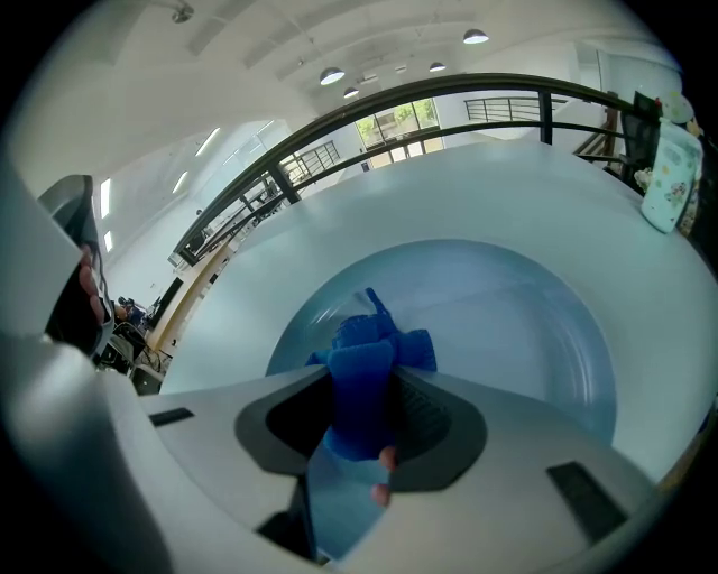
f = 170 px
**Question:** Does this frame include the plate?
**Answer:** yes

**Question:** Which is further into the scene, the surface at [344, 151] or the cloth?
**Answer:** The surface at [344, 151] is the more distant one.

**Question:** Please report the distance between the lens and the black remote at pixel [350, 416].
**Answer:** I don't see the black remote anywhere in the frame.

